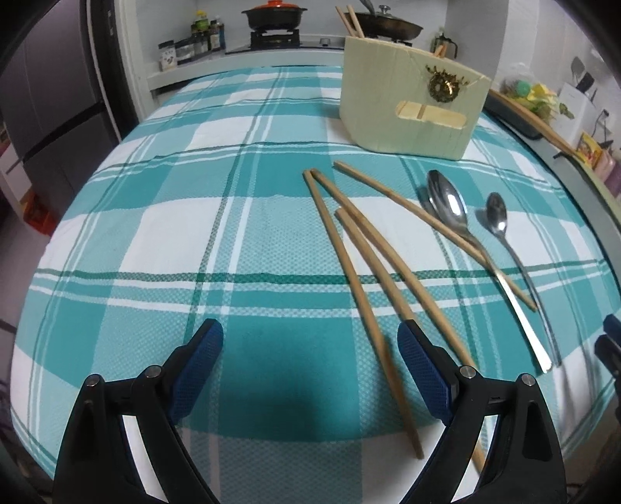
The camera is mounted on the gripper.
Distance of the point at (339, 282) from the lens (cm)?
approx. 14.6 cm

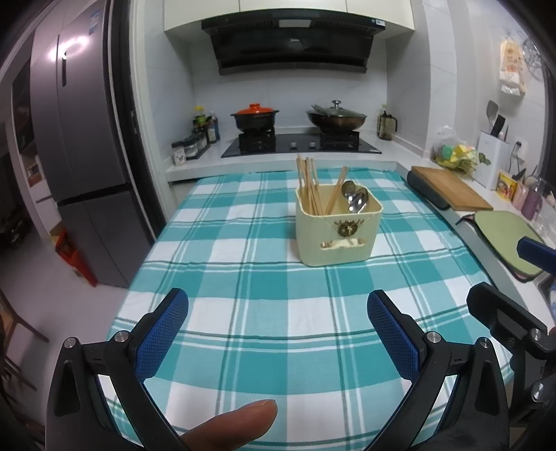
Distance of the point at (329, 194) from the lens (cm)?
approx. 46.3 cm

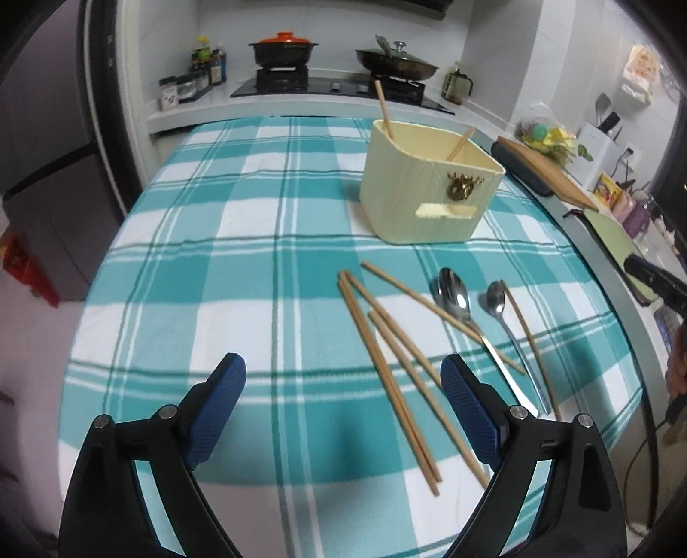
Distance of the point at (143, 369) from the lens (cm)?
approx. 18.8 cm

